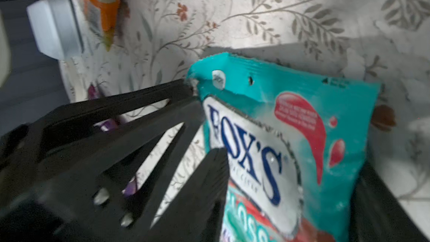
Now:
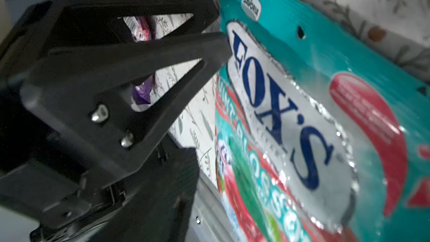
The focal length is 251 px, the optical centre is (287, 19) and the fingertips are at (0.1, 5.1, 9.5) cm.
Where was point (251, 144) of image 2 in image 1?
[239, 196]
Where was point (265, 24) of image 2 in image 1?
[229, 87]
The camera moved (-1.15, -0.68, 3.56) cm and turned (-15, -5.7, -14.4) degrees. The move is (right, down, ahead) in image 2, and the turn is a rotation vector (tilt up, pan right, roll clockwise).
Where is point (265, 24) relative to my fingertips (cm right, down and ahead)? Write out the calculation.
Match in image 1: (229, 87)
Lens distortion: small, but non-square pixels can throw off triangulation
Depth ≈ 11.6 cm
Right of the camera = (x - centre x) * depth / focal length = (265 - 287) * 11.6 / 251 = -1.0 cm
Down from the camera = (y - centre y) * depth / focal length = (24 - 19) * 11.6 / 251 = 0.2 cm
Offset = (right, down, depth) - fingertips = (-1.0, 0.2, 11.6) - (0.1, 5.1, 9.5) = (-1.1, -4.9, 2.1) cm
Between the fingers? no
